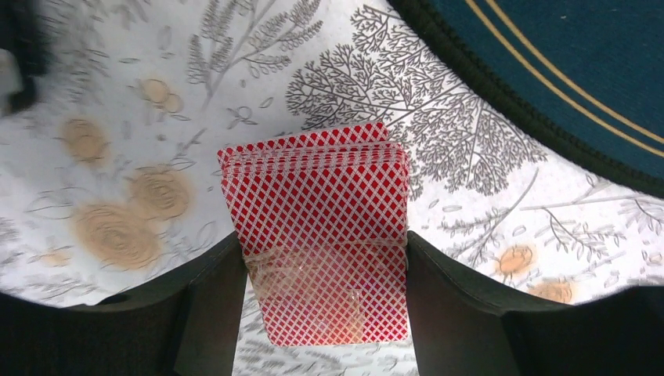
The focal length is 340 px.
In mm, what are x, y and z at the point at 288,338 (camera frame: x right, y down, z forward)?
(-20, 65, 150)

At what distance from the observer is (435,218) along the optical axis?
0.168m

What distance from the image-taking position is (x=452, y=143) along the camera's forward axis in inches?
5.78

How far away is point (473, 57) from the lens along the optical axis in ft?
0.405

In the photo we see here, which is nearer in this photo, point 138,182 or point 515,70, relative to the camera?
point 515,70

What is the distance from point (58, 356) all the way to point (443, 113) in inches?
5.41

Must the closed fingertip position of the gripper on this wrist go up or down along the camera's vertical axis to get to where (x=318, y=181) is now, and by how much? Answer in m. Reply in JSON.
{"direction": "up", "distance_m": 0.022}

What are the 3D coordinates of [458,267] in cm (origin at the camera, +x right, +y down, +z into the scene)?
(3.7, 2.2, 9.8)

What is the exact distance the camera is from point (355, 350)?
0.226m

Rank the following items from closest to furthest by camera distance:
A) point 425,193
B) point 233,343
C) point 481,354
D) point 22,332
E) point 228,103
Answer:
point 22,332
point 481,354
point 233,343
point 228,103
point 425,193

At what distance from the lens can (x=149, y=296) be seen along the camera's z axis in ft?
0.241

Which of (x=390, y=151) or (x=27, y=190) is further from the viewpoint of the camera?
(x=27, y=190)

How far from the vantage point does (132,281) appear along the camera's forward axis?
7.75 inches

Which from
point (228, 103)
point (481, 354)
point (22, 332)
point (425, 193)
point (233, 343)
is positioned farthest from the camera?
point (425, 193)

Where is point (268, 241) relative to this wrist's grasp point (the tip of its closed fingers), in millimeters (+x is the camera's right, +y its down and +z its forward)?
(-22, 0, -22)

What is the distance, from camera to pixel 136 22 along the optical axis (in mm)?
125

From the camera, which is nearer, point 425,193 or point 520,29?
point 520,29

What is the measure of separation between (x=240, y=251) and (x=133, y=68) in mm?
85

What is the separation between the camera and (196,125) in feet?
0.478

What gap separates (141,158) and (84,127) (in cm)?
2.6

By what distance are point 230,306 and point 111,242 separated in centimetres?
11.4

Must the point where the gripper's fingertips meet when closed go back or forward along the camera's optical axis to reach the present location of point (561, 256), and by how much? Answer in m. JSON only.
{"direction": "forward", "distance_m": 0.029}

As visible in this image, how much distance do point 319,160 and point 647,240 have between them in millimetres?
179

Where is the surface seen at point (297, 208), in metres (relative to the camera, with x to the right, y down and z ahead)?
(-0.013, 0.006, 0.120)

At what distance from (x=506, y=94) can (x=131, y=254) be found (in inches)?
7.92

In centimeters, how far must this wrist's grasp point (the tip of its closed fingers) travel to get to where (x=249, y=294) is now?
8.2

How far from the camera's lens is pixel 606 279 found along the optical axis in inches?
7.34
